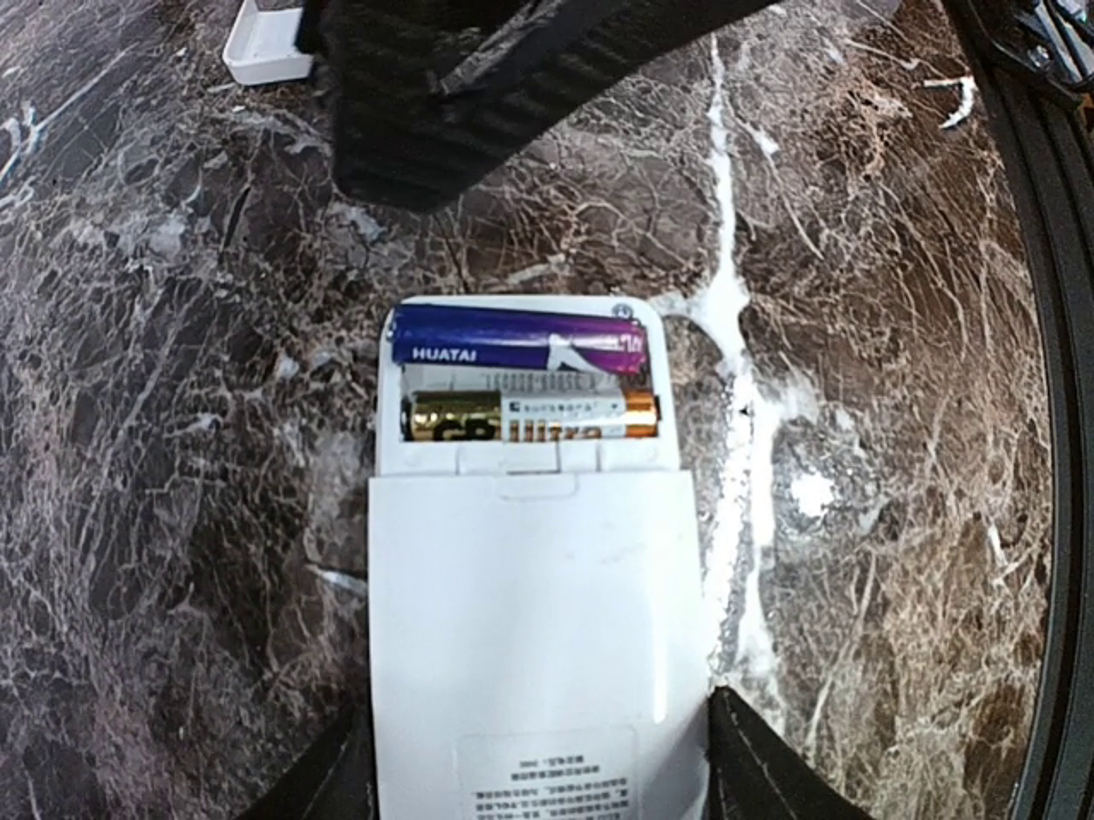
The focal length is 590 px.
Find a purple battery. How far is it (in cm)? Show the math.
Position in the image: (431, 333)
Opposite edges: (390, 332), (644, 344)
Size in pixels = sqrt((644 - 390)^2 + (344 - 332)^2) = 254 px
Actual size ≈ 4.5 cm
Distance = focal length * actual size / size in pixels = 590 * 4.5 / 254 = 10.5 cm
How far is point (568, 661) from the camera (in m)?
0.085
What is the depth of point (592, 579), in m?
0.089
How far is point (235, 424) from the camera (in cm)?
10.9
